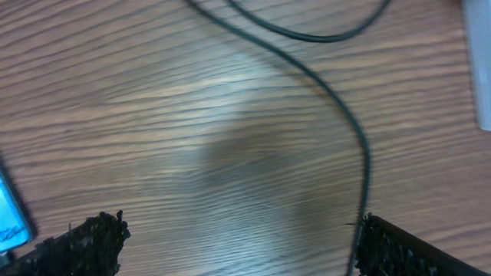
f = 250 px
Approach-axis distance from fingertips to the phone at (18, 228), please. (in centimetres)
9.0 centimetres
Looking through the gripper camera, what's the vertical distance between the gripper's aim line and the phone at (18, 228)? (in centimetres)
9.2 centimetres down
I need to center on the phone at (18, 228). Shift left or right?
left
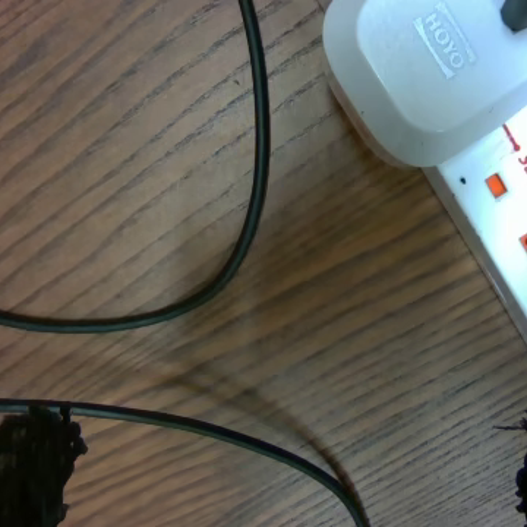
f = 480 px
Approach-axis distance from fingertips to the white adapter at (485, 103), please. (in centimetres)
4.6 centimetres
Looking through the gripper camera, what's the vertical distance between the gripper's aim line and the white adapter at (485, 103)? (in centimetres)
5.9 centimetres up
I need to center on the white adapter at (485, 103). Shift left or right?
right
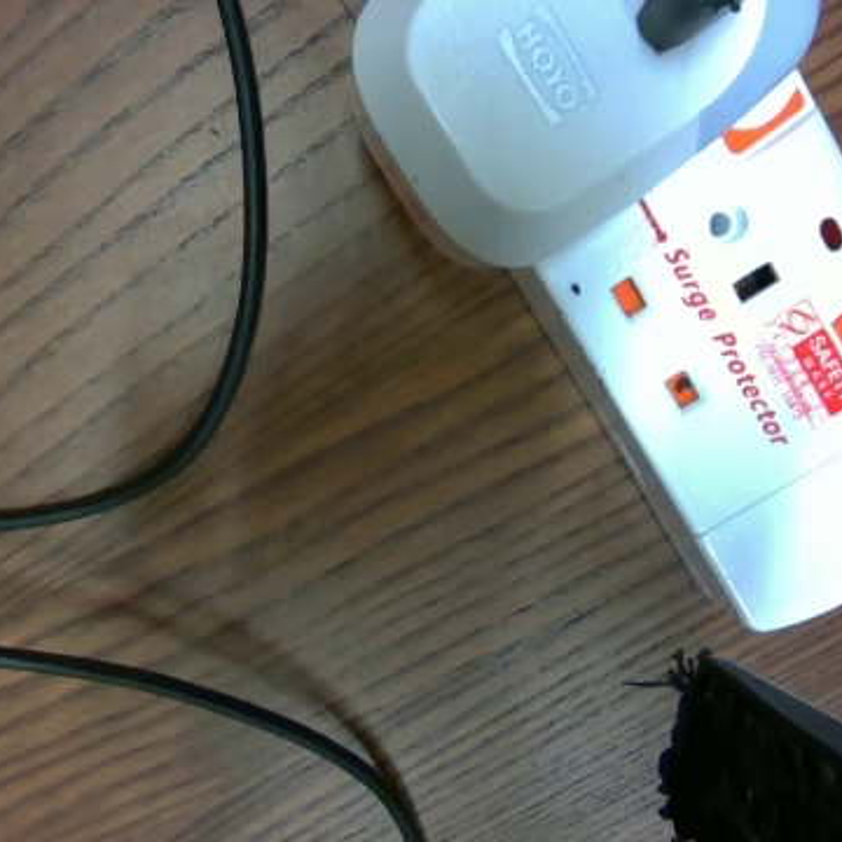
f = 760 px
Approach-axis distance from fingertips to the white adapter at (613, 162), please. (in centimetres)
4.6 centimetres
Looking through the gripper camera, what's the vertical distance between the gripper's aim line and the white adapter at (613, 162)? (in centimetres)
5.9 centimetres up
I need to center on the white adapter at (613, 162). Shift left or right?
right
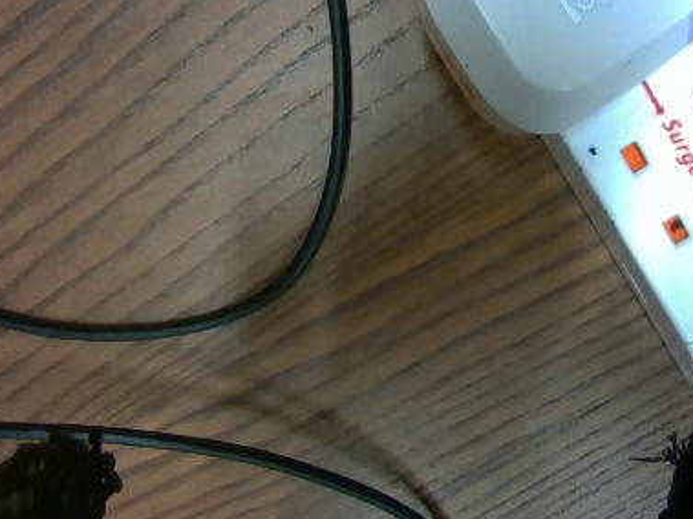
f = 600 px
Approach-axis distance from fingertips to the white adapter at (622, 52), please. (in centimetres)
4.7 centimetres
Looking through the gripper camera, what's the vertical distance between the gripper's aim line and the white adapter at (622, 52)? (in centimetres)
5.9 centimetres up
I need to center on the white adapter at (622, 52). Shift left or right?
right
